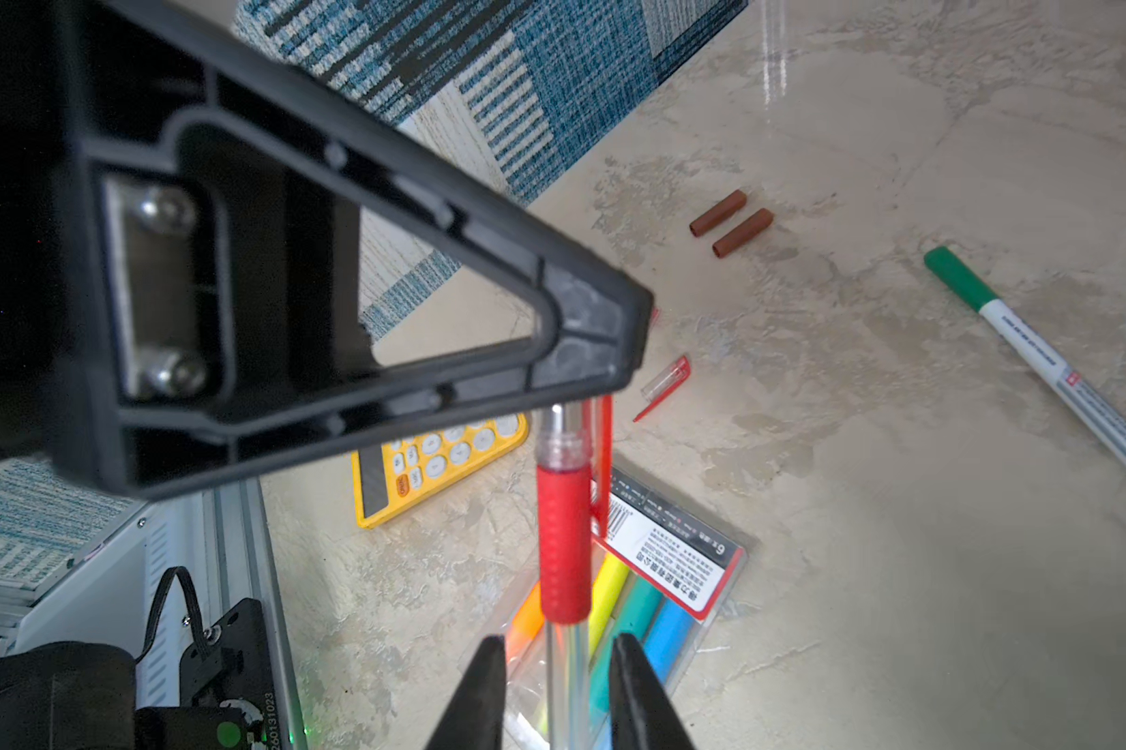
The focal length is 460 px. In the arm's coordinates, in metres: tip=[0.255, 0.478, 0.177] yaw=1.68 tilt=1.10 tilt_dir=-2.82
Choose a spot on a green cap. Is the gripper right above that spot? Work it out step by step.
Green cap: pixel (949, 268)
Going straight down, the gripper lands at: (686, 704)
Gap right in the image ≈ 0.178 m
Gap up in the image ≈ 0.187 m
Image right, in the arm's axes = (cos(yaw), sin(yaw)) = (cos(1.68), sin(1.68)) = (-0.109, 0.994)
Image up, in the arm's axes = (-sin(yaw), cos(yaw)) = (-0.994, -0.109)
Move = gap right × image right + gap up × image up = 0.178 × (-0.109, 0.994) + 0.187 × (-0.994, -0.109) = (-0.205, 0.157) m
Target = tip + move = (0.255, 0.478) + (-0.205, 0.157) = (0.050, 0.635) m
Length of the move = √((-0.205)² + 0.157²) = 0.258 m
Lined up (within 0.02 m)? 0.258 ≥ 0.02, so no
